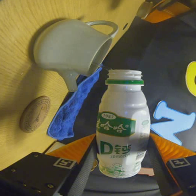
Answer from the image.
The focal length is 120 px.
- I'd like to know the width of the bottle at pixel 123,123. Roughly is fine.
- approximately 55 millimeters
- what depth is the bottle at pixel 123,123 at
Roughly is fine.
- approximately 101 millimeters
